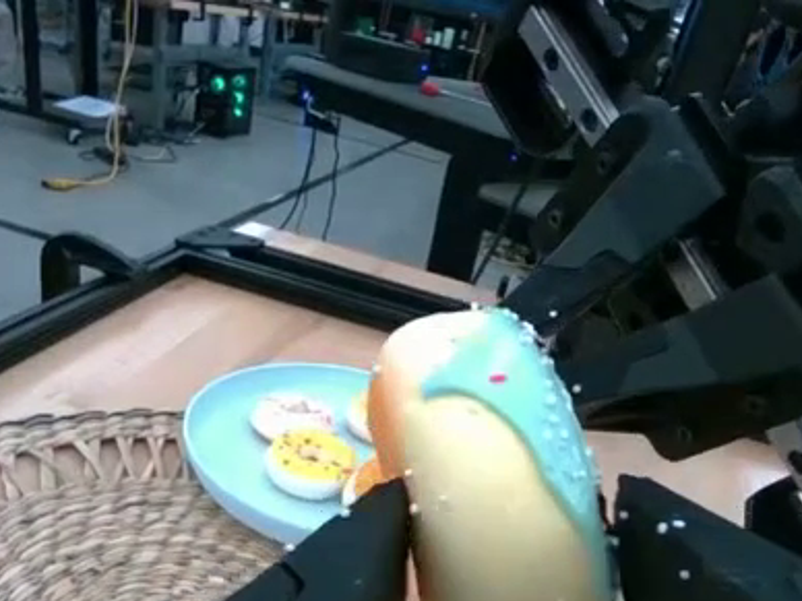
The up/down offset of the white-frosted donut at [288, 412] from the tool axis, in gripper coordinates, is 0.098 m down.
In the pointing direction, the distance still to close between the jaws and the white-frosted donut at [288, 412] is 0.269 m.
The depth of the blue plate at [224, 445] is 0.362 m.
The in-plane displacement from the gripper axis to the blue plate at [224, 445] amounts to 0.130 m left and 0.102 m down.
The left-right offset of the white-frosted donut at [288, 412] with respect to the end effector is 0.103 m left.
